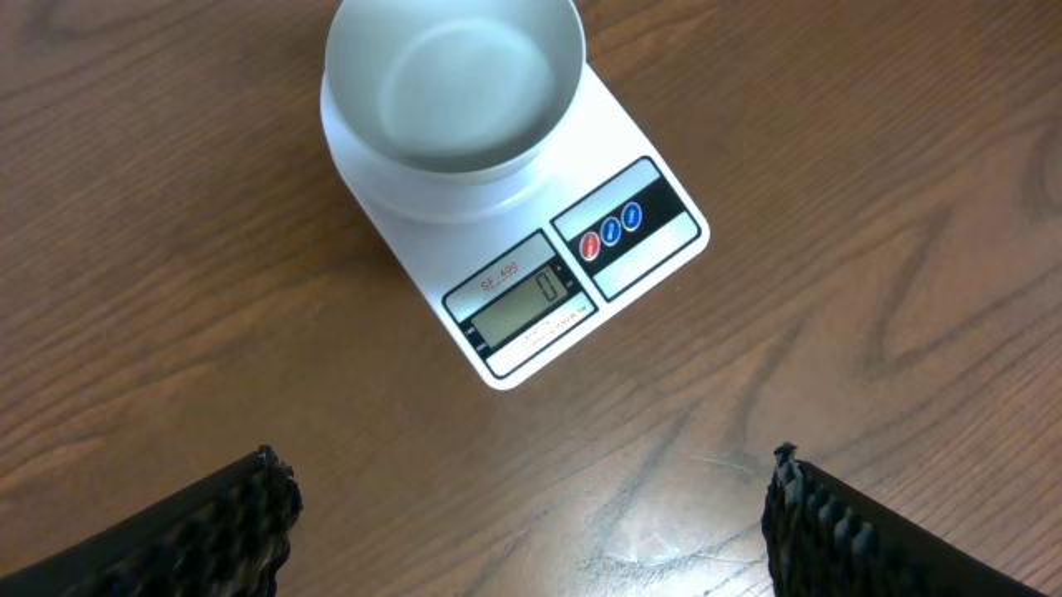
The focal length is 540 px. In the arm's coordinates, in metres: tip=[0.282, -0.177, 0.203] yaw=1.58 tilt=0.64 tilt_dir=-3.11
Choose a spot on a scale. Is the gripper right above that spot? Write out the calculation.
Scale: pixel (533, 249)
Spot straight below the gripper: (537, 426)
Gap right in the image: about -0.003 m
Gap up in the image: about 0.095 m
Image right, in the arm's axes = (cos(yaw), sin(yaw)) = (cos(1.58), sin(1.58)) = (-0.009, 1.000)
Image up, in the arm's axes = (-sin(yaw), cos(yaw)) = (-1.000, -0.009)
Move = gap right * image right + gap up * image up = -0.003 * (-0.009, 1.000) + 0.095 * (-1.000, -0.009) = (-0.095, -0.004) m
Goal = tip + move = (0.282, -0.177) + (-0.095, -0.004) = (0.187, -0.181) m
Length of the move = sqrt((-0.095)^2 + (-0.004)^2) = 0.095 m
Lined up (within 0.02 m)? 0.095 >= 0.02, so no
